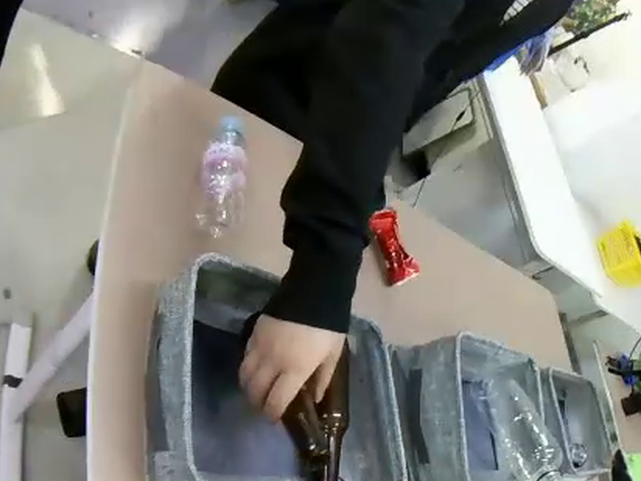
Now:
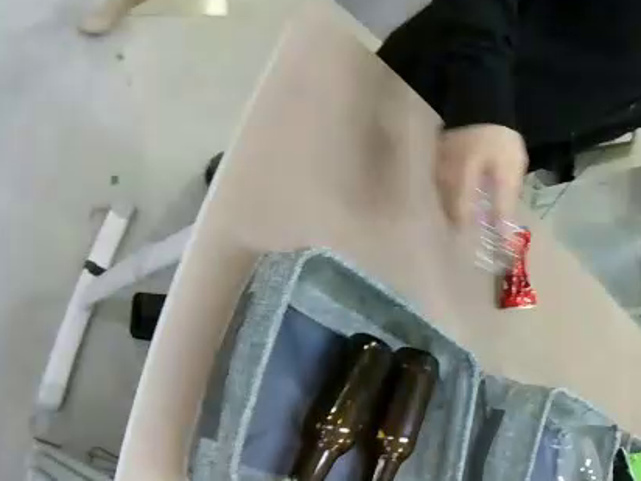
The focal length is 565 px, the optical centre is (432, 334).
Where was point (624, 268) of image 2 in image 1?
[503, 240]
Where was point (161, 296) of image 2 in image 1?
[80, 389]
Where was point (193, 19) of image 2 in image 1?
[36, 124]
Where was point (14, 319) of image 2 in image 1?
out of view
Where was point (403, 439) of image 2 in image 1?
[336, 414]
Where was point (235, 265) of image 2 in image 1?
[139, 300]
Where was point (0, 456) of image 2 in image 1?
out of view
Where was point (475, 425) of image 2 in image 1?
[399, 388]
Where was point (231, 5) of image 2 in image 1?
[67, 101]
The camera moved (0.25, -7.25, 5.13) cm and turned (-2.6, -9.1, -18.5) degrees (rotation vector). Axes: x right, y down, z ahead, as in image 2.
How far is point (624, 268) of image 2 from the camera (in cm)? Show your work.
Match in image 1: (503, 240)
Lens distortion: too large to triangulate
Depth ≈ 229.7 cm
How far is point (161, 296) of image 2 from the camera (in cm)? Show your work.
Match in image 1: (80, 389)
Lens distortion: too large to triangulate
Depth ≈ 118.8 cm
